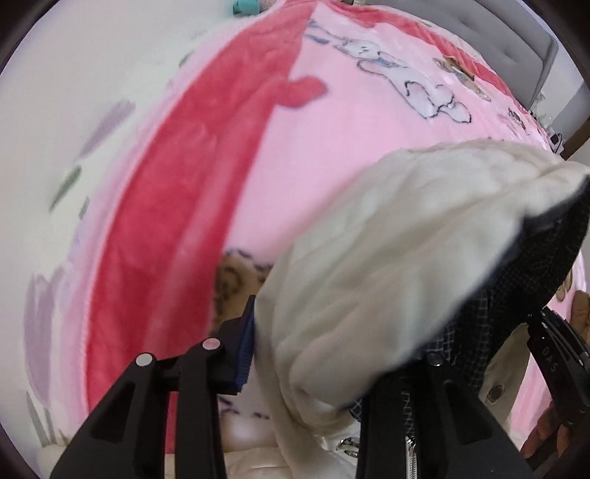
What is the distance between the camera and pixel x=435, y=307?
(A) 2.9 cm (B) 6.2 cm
B
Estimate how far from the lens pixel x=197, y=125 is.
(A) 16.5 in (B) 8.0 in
B
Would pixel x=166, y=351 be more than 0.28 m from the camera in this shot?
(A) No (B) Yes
A
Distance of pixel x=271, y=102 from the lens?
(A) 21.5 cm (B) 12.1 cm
A
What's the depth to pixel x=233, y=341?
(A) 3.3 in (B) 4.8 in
A
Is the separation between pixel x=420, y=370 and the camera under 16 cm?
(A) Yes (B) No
A
